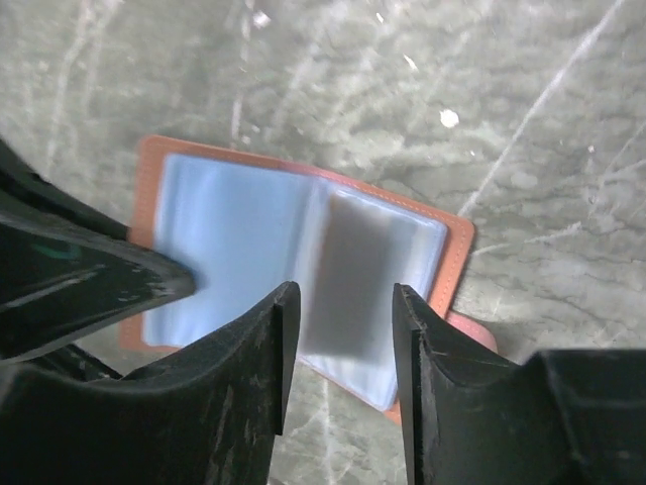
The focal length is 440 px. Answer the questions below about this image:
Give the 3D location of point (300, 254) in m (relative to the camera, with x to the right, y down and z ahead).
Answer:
(-0.011, 0.006, 0.219)

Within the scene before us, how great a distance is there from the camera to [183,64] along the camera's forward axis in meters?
0.258

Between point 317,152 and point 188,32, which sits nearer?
point 317,152

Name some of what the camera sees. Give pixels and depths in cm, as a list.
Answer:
- card holder (230, 232): 20.6 cm

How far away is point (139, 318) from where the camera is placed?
218 millimetres

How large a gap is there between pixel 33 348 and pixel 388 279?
15.4 centimetres

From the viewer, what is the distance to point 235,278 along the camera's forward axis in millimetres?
214

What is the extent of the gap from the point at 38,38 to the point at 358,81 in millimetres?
272

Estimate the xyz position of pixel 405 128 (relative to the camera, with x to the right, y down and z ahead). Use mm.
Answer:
(36, -50, 190)

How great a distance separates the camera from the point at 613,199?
0.490ft

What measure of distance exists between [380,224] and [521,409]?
0.162 metres

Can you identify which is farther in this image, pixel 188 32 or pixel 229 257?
pixel 188 32

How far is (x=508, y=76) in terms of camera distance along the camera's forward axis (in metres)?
0.163

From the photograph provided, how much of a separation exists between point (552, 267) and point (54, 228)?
0.198m

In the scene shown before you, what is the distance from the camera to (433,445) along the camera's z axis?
69 millimetres

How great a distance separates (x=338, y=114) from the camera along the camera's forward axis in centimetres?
20.7

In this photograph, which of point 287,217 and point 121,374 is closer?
point 287,217

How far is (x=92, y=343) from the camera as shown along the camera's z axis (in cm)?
36.1
